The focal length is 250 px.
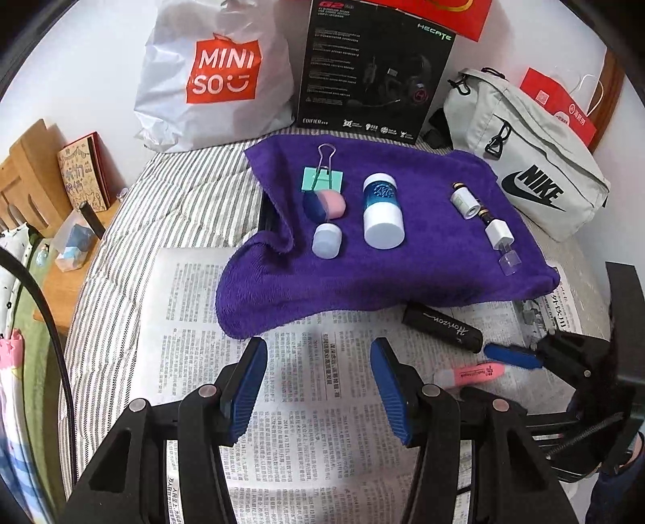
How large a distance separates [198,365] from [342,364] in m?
0.105

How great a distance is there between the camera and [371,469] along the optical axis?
128 millimetres

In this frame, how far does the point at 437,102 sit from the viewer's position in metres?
0.363

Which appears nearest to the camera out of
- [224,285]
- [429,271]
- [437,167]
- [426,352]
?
[224,285]

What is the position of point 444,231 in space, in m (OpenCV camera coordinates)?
(0.142, -0.056, 0.252)

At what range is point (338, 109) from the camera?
0.319 meters

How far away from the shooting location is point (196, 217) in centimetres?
23.1

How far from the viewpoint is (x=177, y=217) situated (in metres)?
0.229

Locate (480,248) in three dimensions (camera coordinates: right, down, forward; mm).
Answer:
(192, -38, 248)

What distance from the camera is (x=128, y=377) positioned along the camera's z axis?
14.0 cm

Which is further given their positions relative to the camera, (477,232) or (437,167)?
(437,167)

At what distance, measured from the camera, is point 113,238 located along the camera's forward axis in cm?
20.6

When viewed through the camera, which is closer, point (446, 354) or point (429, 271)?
point (446, 354)

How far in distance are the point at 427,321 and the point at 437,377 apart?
4.7 cm

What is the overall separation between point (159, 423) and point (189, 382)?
9.9cm

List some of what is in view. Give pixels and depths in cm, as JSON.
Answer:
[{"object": "small white cap", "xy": [327, 240], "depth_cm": 19.8}, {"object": "purple terry towel", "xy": [403, 265], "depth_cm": 21.8}, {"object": "bare printed newspaper", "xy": [193, 306], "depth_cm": 17.8}, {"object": "mint-green binder clip", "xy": [323, 177], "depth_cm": 24.8}, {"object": "small white-capped vial", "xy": [500, 235], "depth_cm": 23.7}]

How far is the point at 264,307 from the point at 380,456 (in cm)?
13.2

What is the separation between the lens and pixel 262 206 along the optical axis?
0.196 m
